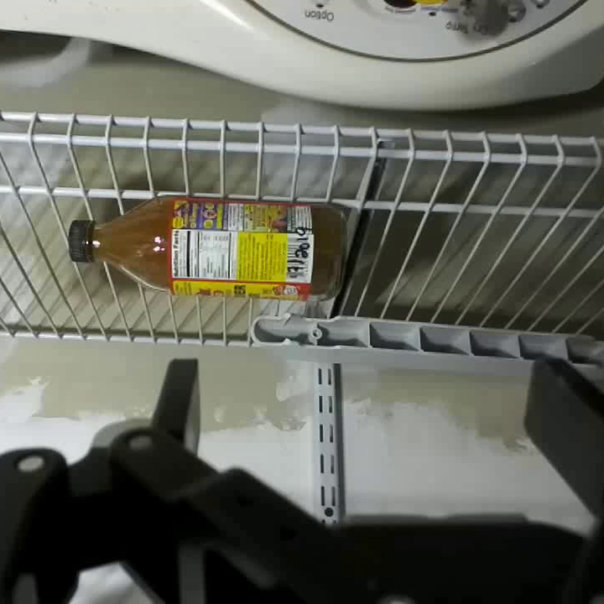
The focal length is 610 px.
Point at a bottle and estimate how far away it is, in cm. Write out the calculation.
Pixel: (196, 246)
Endpoints: (69, 238), (342, 255)
Size in the image = √((342 − 69)² + (255 − 238)²) = 274 px
Actual size ≈ 18.9 cm
Distance from the camera = focal length × actual size / size in the image = 610 × 18.9 / 274 = 42.1 cm
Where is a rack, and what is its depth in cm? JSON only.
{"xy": [517, 223], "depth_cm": 47.7}
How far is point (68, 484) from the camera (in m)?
0.11
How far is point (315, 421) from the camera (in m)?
0.64
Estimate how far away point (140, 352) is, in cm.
67.7
